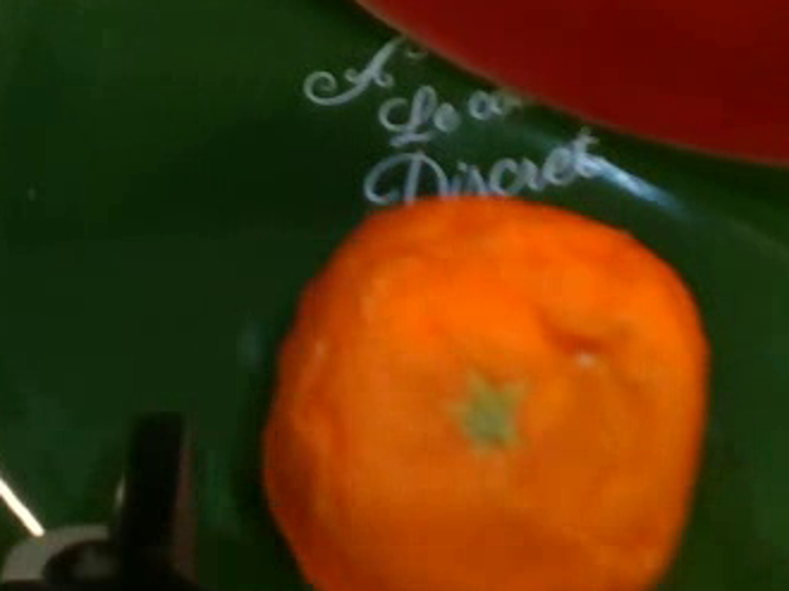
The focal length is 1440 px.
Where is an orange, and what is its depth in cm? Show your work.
Pixel: (484, 434)
Endpoints: (276, 390), (701, 443)
Size in pixels = sqrt((701 - 276)**2 + (443 - 390)**2) = 428 px
Real size ~ 5.6 cm
Depth = focal length * real size / size in pixels = 1440 * 5.6 / 428 = 18.8 cm
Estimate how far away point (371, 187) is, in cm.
24.0
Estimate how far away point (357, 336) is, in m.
0.189
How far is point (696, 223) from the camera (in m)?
0.237
